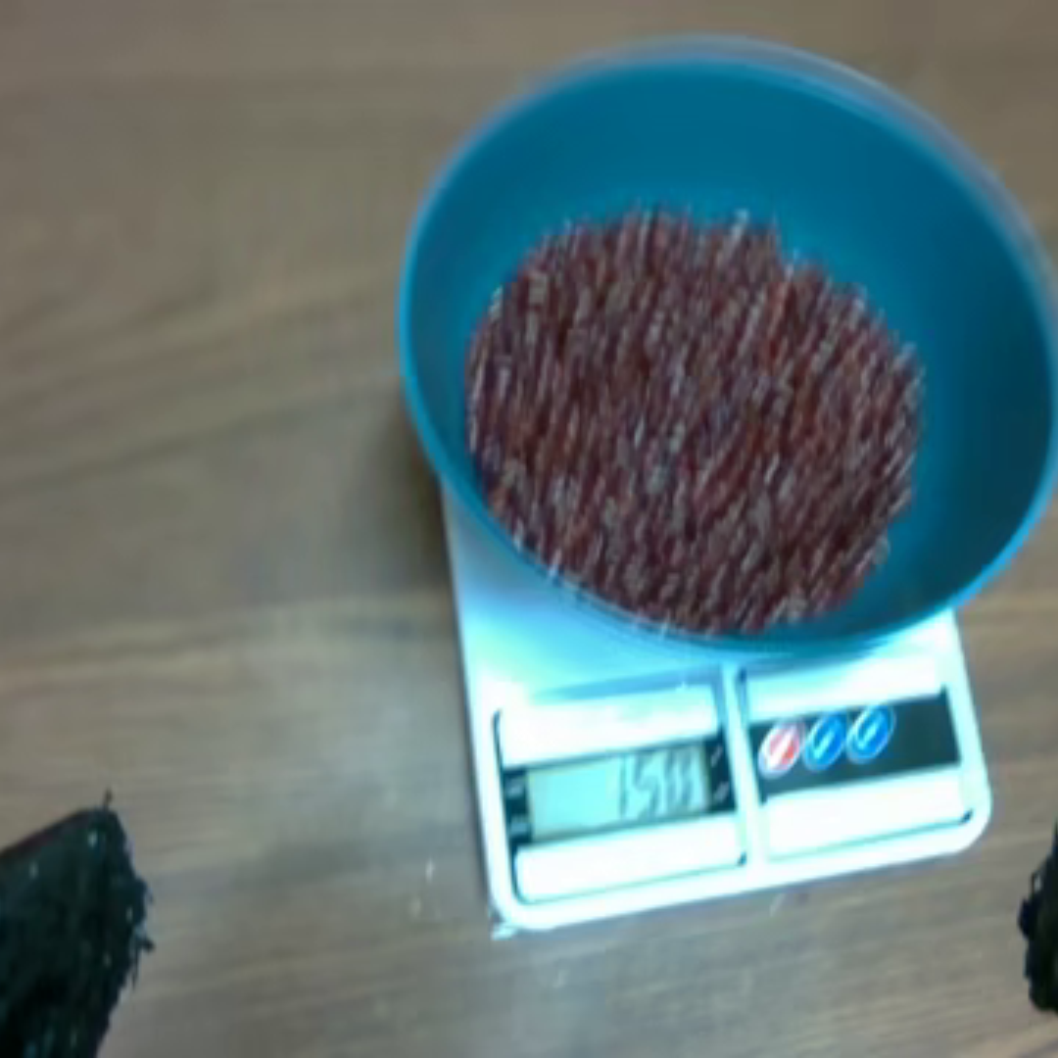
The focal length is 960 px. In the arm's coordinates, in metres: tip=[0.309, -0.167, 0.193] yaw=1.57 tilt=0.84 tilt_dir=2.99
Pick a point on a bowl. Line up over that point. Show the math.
Bowl: pixel (700, 127)
Spot straight below the gripper: (498, 889)
Error right in the image ≈ 0.044 m
Error up in the image ≈ 0.206 m
Image right, in the arm's axes = (cos(yaw), sin(yaw)) = (cos(1.57), sin(1.57)) = (0.001, 1.000)
Image up, in the arm's axes = (-sin(yaw), cos(yaw)) = (-1.000, 0.001)
Move = error right * image right + error up * image up = 0.044 * (0.001, 1.000) + 0.206 * (-1.000, 0.001) = (-0.206, 0.044) m
Target = tip + move = (0.309, -0.167) + (-0.206, 0.044) = (0.103, -0.123) m
Distance to move = sqrt((-0.206)^2 + 0.044^2) = 0.211 m
Lined up already (within 0.02 m)? 0.211 >= 0.02, so no
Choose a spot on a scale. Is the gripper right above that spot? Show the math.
Scale: pixel (700, 774)
Spot straight below the gripper: (498, 889)
Error right in the image ≈ 0.058 m
Error up in the image ≈ 0.032 m
Image right, in the arm's axes = (cos(yaw), sin(yaw)) = (cos(1.57), sin(1.57)) = (0.001, 1.000)
Image up, in the arm's axes = (-sin(yaw), cos(yaw)) = (-1.000, 0.001)
Move = error right * image right + error up * image up = 0.058 * (0.001, 1.000) + 0.032 * (-1.000, 0.001) = (-0.032, 0.058) m
Target = tip + move = (0.309, -0.167) + (-0.032, 0.058) = (0.277, -0.109) m
Distance to move = sqrt((-0.032)^2 + 0.058^2) = 0.066 m
Lined up (within 0.02 m)? 0.066 >= 0.02, so no
